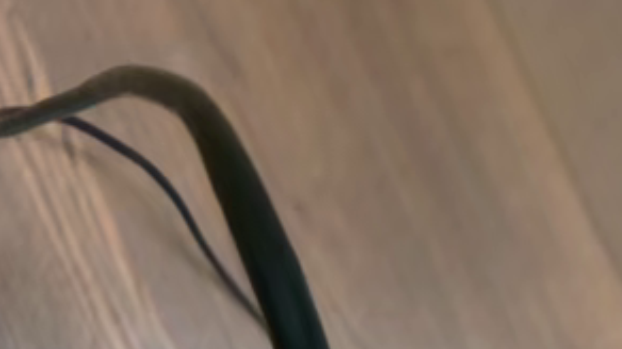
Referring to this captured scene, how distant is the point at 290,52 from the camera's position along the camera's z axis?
51.5 cm

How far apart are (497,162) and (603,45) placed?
4.87 inches

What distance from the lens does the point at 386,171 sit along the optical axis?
51.5 cm

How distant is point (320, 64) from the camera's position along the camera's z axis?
522 millimetres

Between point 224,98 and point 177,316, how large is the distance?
0.494 ft

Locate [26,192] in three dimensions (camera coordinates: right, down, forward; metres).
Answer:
(-0.161, 0.011, 0.408)

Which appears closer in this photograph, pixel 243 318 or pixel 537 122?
pixel 243 318

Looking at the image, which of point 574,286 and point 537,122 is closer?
point 574,286

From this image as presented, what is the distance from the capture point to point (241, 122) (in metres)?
0.480

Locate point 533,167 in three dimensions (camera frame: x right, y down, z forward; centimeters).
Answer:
(19.1, -0.6, 58.0)

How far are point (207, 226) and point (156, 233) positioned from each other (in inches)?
1.27

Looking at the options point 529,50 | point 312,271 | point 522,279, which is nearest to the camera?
point 312,271

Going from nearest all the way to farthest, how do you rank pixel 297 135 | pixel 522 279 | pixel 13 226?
1. pixel 13 226
2. pixel 297 135
3. pixel 522 279

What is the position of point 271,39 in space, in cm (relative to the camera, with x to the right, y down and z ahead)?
(-2.7, -9.7, 51.2)

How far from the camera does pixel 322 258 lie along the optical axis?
18.49 inches

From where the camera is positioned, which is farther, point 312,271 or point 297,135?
point 297,135

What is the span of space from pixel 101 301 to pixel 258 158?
0.139 meters

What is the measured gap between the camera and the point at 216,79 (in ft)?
1.582

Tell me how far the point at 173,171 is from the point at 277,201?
71mm

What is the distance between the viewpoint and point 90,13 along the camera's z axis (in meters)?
0.461

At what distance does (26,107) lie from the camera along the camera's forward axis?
42.2cm

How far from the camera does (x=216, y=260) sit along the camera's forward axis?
439 mm
